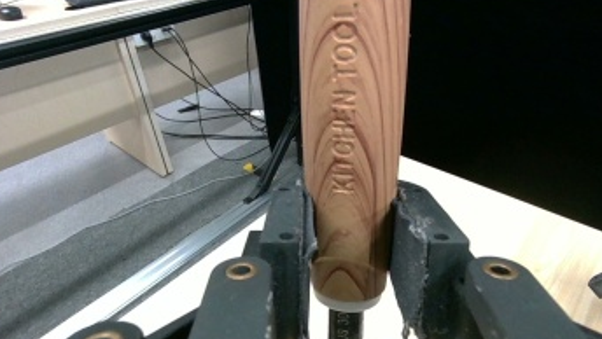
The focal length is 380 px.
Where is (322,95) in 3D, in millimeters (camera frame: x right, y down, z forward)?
(5, -17, 89)

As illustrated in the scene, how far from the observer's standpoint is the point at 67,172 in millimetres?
1945

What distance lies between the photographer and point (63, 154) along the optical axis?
6.838 ft

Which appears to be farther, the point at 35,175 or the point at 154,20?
the point at 35,175

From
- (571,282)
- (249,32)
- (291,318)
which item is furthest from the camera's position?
(249,32)

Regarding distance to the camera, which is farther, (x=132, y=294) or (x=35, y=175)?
(x=35, y=175)

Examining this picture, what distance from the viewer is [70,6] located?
1419 millimetres

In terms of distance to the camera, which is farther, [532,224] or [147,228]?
[147,228]

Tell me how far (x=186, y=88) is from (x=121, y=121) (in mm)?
319

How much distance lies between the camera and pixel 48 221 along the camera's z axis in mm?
1638

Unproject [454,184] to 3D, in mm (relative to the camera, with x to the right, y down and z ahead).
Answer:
(248, 24, 603)

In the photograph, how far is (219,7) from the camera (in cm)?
118.7

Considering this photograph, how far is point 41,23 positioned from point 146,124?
55.6 centimetres

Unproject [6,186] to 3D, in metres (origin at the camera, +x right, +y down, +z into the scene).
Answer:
(-1.416, 0.082, 1.859)

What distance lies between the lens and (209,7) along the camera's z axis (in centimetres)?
115.7

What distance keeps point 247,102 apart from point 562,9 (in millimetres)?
1967

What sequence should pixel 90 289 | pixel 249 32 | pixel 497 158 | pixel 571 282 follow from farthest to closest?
pixel 249 32 > pixel 90 289 > pixel 497 158 > pixel 571 282

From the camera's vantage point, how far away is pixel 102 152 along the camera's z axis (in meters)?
2.082

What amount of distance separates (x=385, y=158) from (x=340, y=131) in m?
0.013

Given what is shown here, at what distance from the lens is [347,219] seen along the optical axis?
9.4cm

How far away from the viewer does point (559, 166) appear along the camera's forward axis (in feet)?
2.740

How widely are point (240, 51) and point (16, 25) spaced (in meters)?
0.899

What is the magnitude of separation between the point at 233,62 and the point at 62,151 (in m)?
1.083
